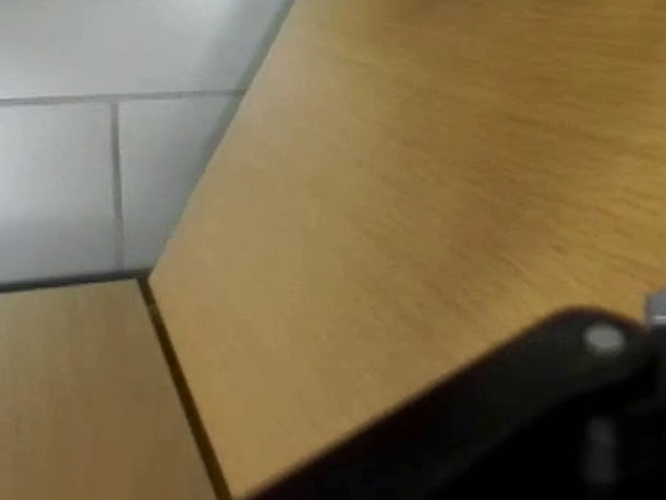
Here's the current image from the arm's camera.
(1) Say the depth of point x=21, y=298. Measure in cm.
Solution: 84.5 cm
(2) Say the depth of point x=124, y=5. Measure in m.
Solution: 0.939 m
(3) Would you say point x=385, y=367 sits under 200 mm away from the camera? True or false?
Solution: false
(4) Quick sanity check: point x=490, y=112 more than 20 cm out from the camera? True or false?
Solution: true
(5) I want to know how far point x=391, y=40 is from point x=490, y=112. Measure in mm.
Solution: 166 mm
